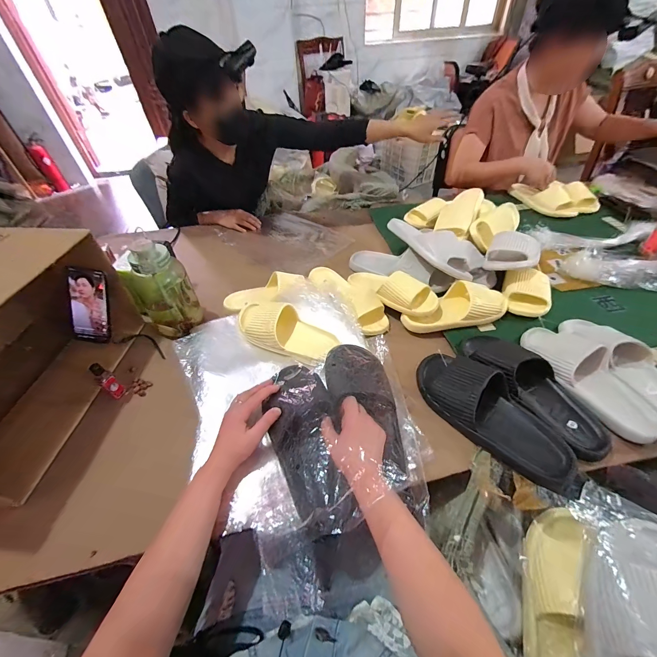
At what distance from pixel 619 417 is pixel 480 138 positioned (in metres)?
1.071

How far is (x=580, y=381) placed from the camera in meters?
0.576

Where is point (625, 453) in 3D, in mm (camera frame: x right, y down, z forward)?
(487, 206, 503)

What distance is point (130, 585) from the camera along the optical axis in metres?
0.372

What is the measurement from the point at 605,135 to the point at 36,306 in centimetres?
193.0

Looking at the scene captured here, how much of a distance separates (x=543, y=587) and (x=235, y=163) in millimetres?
1234

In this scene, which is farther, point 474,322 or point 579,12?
point 579,12

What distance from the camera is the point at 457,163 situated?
1183 mm

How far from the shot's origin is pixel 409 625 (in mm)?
349

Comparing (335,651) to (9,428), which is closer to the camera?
(335,651)

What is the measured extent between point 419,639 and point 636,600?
0.833 feet

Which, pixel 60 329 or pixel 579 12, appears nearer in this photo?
pixel 60 329

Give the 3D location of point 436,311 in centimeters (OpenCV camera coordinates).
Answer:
(24.6, -3.9, 69.8)

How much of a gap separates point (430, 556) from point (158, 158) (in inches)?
64.65

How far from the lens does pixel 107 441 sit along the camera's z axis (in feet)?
1.820

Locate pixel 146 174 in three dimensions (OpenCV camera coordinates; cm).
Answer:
(-81.6, -68.9, 137.3)

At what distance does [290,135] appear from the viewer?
1.049 meters

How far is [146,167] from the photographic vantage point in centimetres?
135.2

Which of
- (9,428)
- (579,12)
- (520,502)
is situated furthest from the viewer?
(579,12)

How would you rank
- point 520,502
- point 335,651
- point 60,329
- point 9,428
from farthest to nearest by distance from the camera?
point 60,329, point 9,428, point 520,502, point 335,651

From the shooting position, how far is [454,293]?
27.67 inches

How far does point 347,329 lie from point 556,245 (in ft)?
2.319

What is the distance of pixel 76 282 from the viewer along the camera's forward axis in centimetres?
62.5
